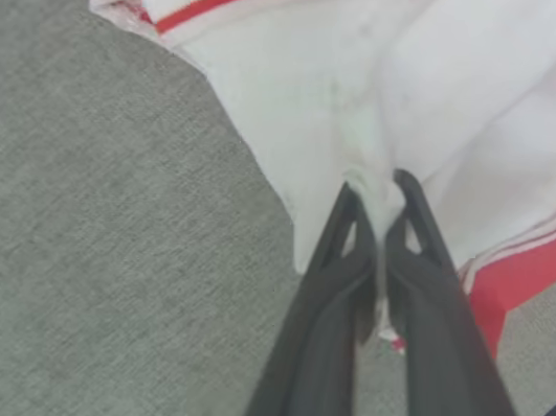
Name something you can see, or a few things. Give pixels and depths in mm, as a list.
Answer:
- white sleeve (535, 0): 135 mm

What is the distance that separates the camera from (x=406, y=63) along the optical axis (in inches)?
5.63

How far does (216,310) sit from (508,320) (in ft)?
0.348

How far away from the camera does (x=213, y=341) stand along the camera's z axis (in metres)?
0.191

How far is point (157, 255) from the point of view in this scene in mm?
187

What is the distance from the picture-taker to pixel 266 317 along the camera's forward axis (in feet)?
0.618

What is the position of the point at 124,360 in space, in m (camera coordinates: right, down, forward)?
(-0.049, 0.050, 0.195)

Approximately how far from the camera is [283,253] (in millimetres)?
183

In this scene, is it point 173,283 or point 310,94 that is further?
point 173,283

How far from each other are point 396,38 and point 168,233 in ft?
0.324

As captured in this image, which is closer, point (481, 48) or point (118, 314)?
point (481, 48)

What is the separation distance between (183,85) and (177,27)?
1.9 cm

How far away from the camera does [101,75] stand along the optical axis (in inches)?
7.00

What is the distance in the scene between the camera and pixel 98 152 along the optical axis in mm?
182

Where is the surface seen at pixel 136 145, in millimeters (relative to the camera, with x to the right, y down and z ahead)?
(-44, -21, 180)

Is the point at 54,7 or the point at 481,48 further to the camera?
the point at 54,7

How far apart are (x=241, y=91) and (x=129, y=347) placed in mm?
94

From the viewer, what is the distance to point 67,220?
0.187 m
